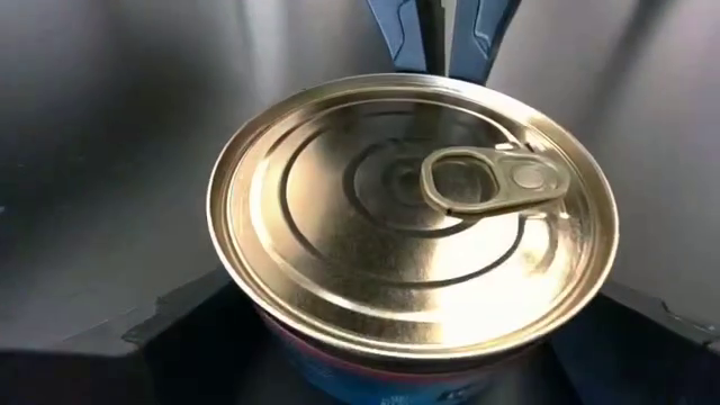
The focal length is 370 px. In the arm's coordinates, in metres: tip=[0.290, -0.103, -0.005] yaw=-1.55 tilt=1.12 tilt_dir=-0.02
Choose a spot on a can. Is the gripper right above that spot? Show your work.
Can: pixel (413, 212)
Where the gripper would land: (396, 269)
Gap right in the picture ~ -0.001 m
Gap up in the picture ~ -0.009 m, ignoring height (the point only appears above the landing spot because of the viewpoint)
Picture right, in the arm's axes = (cos(yaw), sin(yaw)) = (cos(-1.55), sin(-1.55)) = (0.021, -1.000)
Picture up, in the arm's axes = (-sin(yaw), cos(yaw)) = (1.000, 0.021)
Move = gap right * picture right + gap up * picture up = -0.001 * (0.021, -1.000) + (-0.009) * (1.000, 0.021) = (-0.009, 0.001) m
Goal = tip + move = (0.290, -0.103) + (-0.009, 0.001) = (0.281, -0.102) m
Length of the move = sqrt((-0.009)**2 + 0.001**2) = 0.009 m
Lined up (within 0.02 m)? 0.009 < 0.02, so yes
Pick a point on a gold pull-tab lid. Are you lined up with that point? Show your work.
Gold pull-tab lid: pixel (531, 180)
Where the gripper would land: (396, 269)
Gap right in the picture ~ 0.025 m
Gap up in the picture ~ -0.004 m
Picture right, in the arm's axes = (cos(yaw), sin(yaw)) = (cos(-1.55), sin(-1.55)) = (0.021, -1.000)
Picture up, in the arm's axes = (-sin(yaw), cos(yaw)) = (1.000, 0.021)
Move = gap right * picture right + gap up * picture up = 0.025 * (0.021, -1.000) + (-0.004) * (1.000, 0.021) = (-0.003, -0.025) m
Goal = tip + move = (0.290, -0.103) + (-0.003, -0.025) = (0.287, -0.128) m
Length of the move = sqrt((-0.003)**2 + (-0.025)**2) = 0.025 m
Lined up (within 0.02 m)? 0.025 >= 0.02, so no
